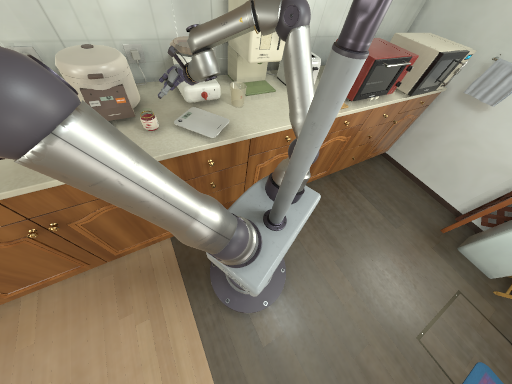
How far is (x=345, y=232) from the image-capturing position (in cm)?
163.6

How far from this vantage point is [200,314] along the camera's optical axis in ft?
3.81

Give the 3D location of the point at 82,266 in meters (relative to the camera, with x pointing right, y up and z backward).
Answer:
(-1.015, -0.436, -1.085)

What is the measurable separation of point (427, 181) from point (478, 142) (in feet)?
1.72

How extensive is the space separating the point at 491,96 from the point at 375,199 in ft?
3.62

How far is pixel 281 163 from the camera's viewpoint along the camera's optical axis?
2.405 feet

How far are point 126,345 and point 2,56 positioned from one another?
4.636 feet

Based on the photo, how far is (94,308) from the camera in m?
1.11

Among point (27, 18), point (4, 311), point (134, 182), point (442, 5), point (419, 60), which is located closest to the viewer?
point (134, 182)

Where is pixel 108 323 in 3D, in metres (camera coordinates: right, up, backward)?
(-0.859, -0.766, -1.081)

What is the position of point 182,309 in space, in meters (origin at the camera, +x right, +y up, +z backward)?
(-0.461, -0.737, -1.164)

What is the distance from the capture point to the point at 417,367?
1141mm

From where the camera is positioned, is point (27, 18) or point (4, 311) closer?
point (27, 18)

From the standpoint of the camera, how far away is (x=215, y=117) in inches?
36.69

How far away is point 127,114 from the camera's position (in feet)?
2.73

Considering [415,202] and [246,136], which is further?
[415,202]

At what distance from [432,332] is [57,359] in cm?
226.2

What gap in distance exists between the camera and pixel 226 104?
104.7 cm

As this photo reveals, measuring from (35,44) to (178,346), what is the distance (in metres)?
1.62

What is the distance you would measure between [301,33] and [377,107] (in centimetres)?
113.7

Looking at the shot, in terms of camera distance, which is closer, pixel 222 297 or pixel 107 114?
pixel 107 114

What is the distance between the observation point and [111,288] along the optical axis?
3.877ft

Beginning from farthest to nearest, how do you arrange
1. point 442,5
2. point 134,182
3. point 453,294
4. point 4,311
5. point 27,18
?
point 442,5 > point 453,294 > point 4,311 > point 27,18 > point 134,182
